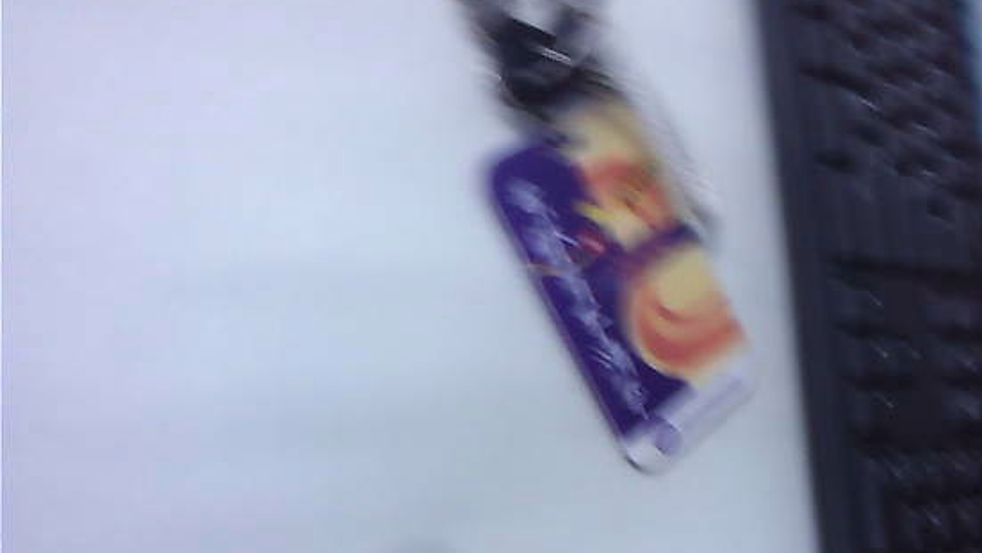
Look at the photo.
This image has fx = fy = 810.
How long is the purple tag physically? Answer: 4.2 inches
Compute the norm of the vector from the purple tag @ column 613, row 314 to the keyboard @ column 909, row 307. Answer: 5.0 inches
